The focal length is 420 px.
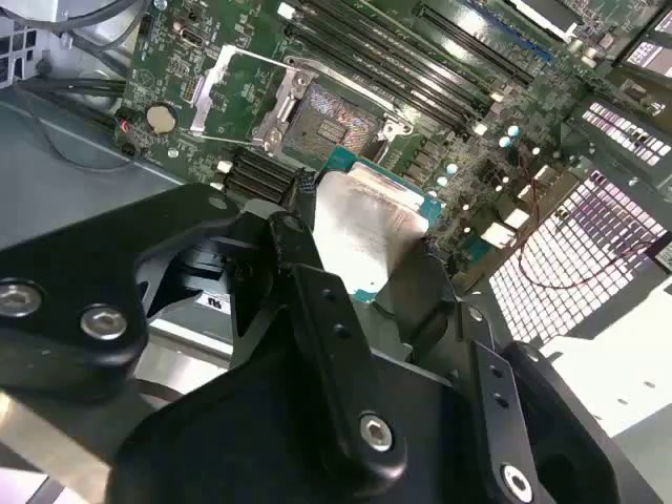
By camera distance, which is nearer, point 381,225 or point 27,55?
point 381,225

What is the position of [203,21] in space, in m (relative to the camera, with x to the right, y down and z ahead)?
(-0.085, -0.148, 0.267)

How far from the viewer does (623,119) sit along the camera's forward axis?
0.809 ft

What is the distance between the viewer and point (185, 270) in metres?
0.102

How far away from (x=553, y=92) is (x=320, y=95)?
16.2cm

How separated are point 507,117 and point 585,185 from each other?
7.1 centimetres

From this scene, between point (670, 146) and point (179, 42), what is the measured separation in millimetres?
296

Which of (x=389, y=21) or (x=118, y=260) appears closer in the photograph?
(x=118, y=260)

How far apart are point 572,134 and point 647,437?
40.5cm

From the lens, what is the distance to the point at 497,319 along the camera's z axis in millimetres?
308

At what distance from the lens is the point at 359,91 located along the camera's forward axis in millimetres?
289

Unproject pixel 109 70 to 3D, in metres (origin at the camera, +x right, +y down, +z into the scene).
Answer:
(-0.164, -0.131, 0.301)

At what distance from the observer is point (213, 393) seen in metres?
0.064

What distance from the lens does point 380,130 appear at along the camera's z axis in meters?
0.303

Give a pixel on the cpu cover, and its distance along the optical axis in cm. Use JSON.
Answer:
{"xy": [226, 98], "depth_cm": 29.5}

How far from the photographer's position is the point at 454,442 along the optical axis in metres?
0.076

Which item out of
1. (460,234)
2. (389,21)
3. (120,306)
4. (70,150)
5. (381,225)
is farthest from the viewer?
(460,234)

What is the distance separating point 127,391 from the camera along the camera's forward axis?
60mm
